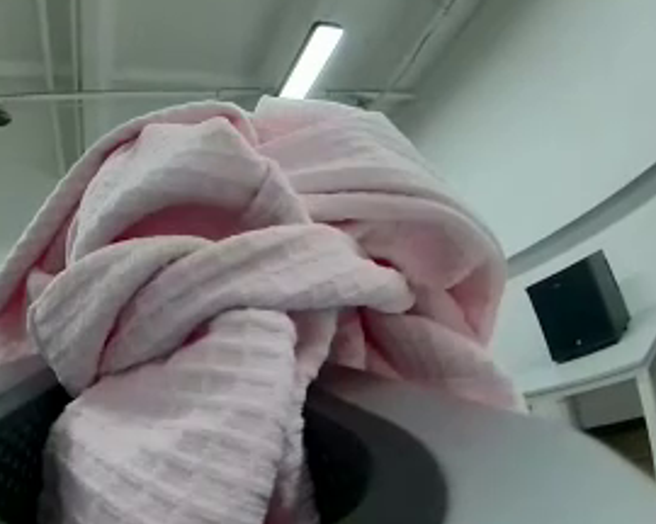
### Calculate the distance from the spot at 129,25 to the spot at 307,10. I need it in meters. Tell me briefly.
My estimate is 1.21 m.

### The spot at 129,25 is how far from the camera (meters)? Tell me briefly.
I'd say 1.80 m.

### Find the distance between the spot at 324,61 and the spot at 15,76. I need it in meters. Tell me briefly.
Just about 2.23 m.

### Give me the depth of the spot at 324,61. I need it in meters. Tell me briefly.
Depth: 2.07 m.

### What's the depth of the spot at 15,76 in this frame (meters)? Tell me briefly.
I'd say 1.72 m.

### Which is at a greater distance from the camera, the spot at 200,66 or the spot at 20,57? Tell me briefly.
It's the spot at 200,66.

